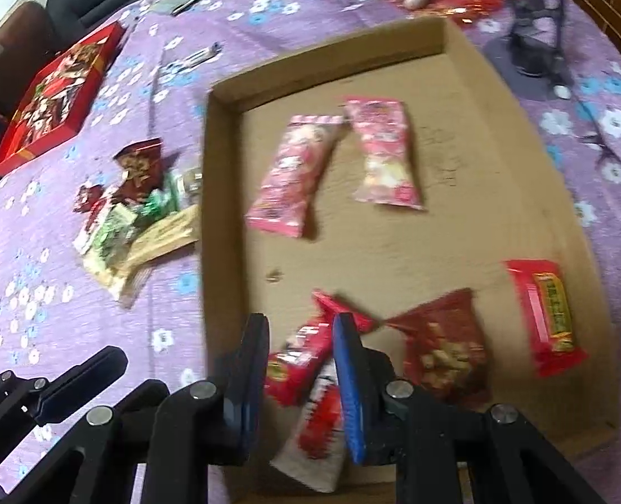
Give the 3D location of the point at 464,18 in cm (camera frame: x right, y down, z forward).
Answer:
(14.3, -20.9, 23.9)

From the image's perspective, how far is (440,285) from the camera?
0.188m

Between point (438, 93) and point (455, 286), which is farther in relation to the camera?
point (438, 93)

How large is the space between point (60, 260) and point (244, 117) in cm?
25.3

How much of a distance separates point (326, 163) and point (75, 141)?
0.369 meters

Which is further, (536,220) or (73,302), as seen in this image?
(73,302)

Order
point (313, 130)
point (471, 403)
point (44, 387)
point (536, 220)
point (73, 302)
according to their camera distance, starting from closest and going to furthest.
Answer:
point (44, 387), point (471, 403), point (536, 220), point (313, 130), point (73, 302)

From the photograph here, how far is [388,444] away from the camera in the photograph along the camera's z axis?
2.62 inches

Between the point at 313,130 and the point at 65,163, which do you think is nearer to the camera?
the point at 313,130

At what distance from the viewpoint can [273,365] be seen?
0.186 m

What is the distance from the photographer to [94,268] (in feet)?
0.875

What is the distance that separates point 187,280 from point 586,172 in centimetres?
30.0

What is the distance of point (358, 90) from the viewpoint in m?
0.252

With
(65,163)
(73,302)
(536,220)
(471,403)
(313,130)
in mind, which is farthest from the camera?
(65,163)

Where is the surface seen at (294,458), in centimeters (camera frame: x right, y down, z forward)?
(-0.8, 11.4, 16.6)

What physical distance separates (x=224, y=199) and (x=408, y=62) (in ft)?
0.612

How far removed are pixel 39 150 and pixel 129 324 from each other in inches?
14.86

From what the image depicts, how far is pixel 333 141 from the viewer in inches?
9.47

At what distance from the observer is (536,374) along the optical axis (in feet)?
0.504

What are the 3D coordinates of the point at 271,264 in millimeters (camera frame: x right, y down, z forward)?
(-26, 8, 226)

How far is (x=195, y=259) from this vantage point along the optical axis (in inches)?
9.80

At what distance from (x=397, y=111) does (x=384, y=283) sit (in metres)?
0.121

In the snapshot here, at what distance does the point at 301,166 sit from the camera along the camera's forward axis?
221mm
